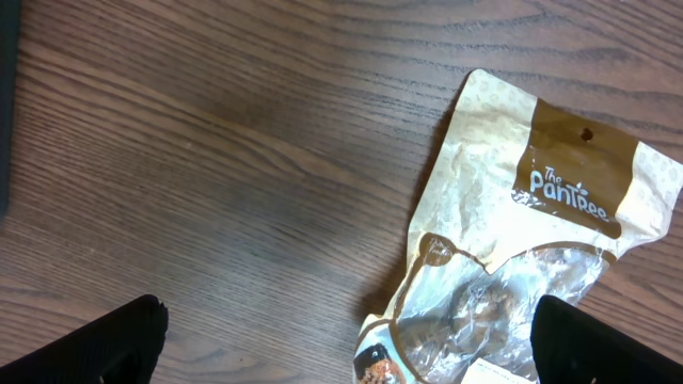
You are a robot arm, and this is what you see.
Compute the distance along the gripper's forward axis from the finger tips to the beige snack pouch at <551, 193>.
about 10.3 centimetres

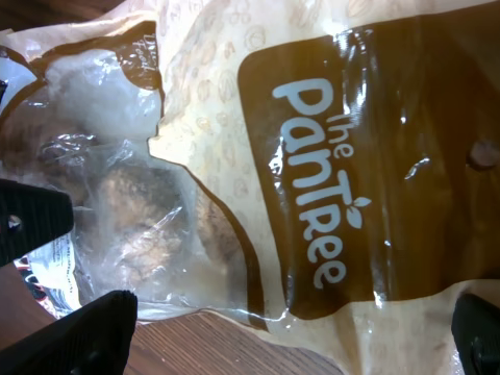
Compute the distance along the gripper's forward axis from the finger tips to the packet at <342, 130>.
about 2.0 centimetres

